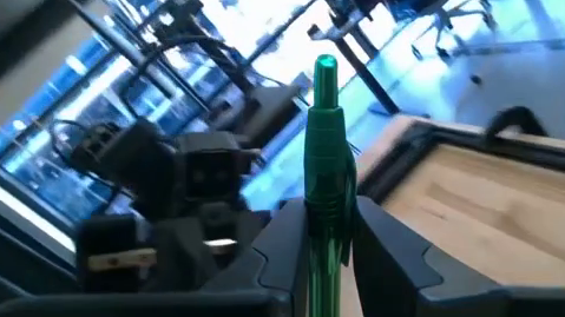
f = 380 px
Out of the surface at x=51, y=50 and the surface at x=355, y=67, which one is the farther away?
the surface at x=51, y=50
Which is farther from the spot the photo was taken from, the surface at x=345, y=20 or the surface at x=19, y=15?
the surface at x=19, y=15
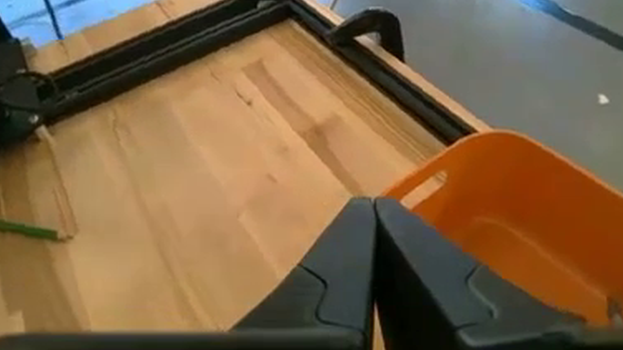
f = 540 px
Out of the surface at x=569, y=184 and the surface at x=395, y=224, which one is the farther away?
the surface at x=569, y=184
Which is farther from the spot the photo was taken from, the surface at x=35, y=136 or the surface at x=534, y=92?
the surface at x=534, y=92
